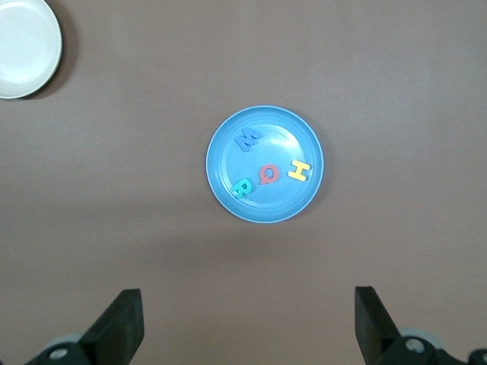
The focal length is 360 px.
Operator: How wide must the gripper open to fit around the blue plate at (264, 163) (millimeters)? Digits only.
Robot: 197
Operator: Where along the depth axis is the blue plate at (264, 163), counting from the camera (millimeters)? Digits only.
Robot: 625
